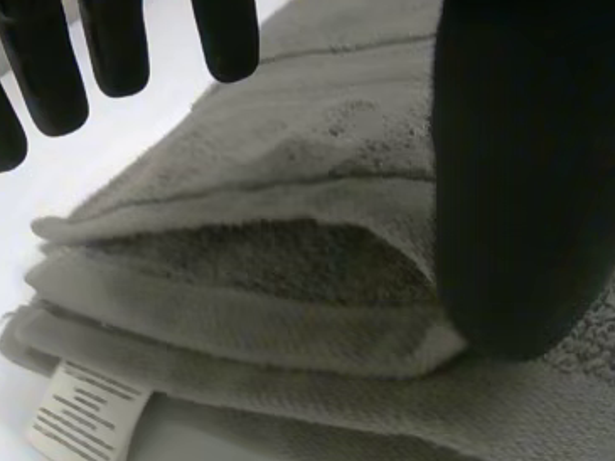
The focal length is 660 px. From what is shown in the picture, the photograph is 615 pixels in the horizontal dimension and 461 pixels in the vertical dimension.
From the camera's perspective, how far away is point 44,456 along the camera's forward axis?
0.584 feet

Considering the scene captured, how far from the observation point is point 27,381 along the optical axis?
21.0 centimetres

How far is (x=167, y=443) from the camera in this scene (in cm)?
16.9

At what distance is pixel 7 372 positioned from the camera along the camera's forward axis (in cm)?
21.8

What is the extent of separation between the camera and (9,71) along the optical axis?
66.7 centimetres

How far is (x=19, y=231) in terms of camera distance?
0.311 metres

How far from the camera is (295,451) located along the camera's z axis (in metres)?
0.156

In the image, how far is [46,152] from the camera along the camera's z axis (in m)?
0.394
